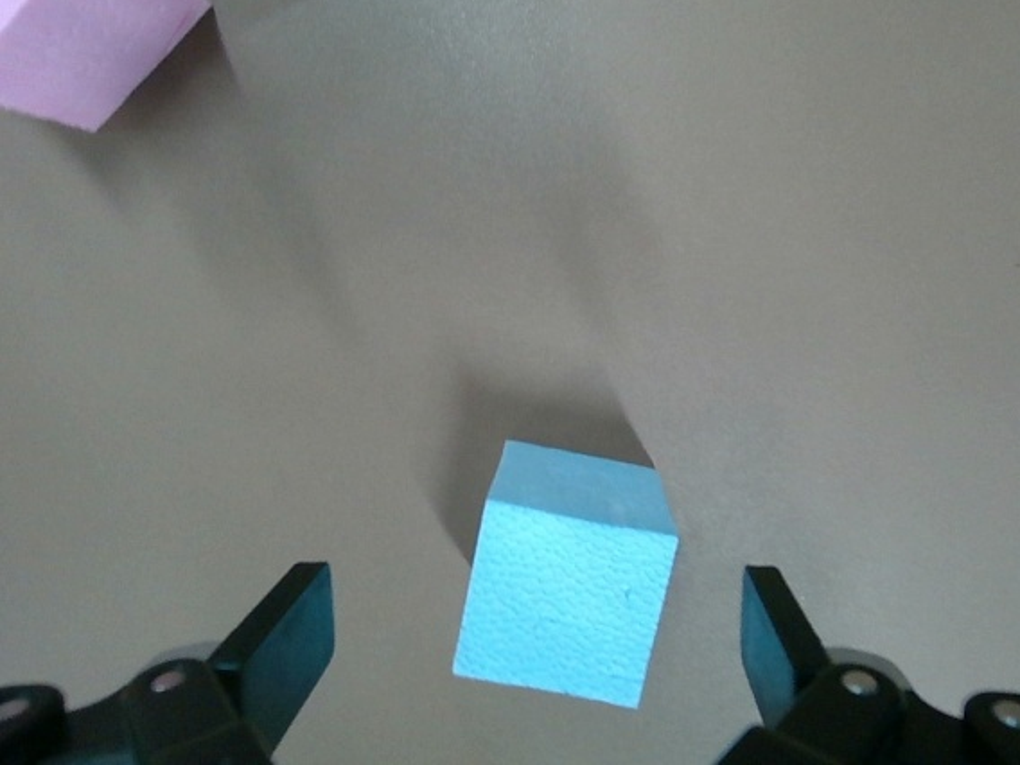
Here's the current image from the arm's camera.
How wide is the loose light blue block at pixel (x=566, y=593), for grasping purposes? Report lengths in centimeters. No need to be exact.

~6 cm

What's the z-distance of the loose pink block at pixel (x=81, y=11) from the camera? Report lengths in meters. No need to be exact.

~0.20 m

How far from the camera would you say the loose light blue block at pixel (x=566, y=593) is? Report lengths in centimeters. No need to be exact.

~21 cm

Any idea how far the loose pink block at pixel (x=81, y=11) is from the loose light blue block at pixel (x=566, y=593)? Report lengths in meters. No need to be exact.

~0.22 m

